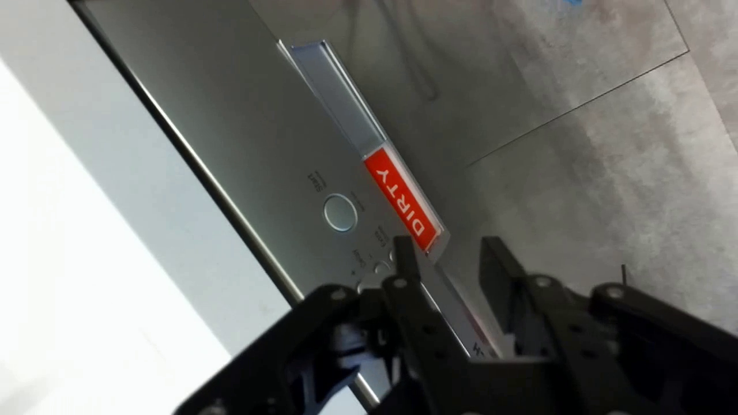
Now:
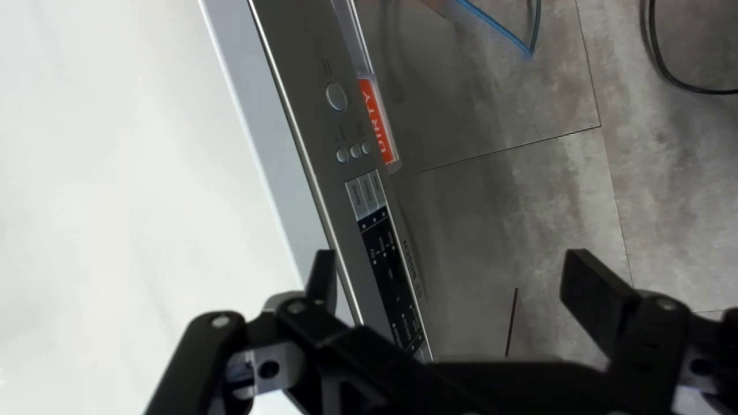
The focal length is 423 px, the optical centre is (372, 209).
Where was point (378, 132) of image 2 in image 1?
[409, 212]
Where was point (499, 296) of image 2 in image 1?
[603, 272]
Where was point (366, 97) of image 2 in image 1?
[383, 174]
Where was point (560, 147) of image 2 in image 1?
[640, 90]
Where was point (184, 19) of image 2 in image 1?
[100, 231]
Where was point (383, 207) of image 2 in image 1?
hidden
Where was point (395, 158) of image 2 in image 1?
[439, 229]
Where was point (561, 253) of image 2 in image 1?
[668, 211]
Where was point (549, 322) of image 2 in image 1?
[670, 289]
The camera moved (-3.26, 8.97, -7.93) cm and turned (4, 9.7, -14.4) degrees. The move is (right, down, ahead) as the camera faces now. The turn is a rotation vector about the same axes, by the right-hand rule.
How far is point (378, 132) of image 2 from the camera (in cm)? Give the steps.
In image 1: (409, 212)
Lens distortion: small
Without the rotation = (409, 212) rotated by (-4, -9.7, 14.4) degrees = (332, 242)
Shift in y = 242 - 132 = 110 px
Pixels from centre = 242 - 209 = 33 px
Depth = (focal length * move down - pixels from centre * move ahead) / shift = (423 * 8.97 - 33 * (-7.93)) / 110 = (3794.31 - (-261.69)) / 110 = 4056 / 110 = 36.9 cm
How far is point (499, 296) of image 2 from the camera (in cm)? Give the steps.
In image 1: (603, 272)
Lens distortion: small
Without the rotation = (603, 272) rotated by (-4, -9.7, 14.4) degrees = (496, 341)
Shift in y = 341 - 296 = 45 px
Pixels from centre = 341 - 209 = 132 px
Depth = (focal length * move down - pixels from centre * move ahead) / shift = (423 * 8.97 - 132 * (-7.93)) / 45 = (3794.31 - (-1046.76)) / 45 = 4841.07 / 45 = 107.6 cm
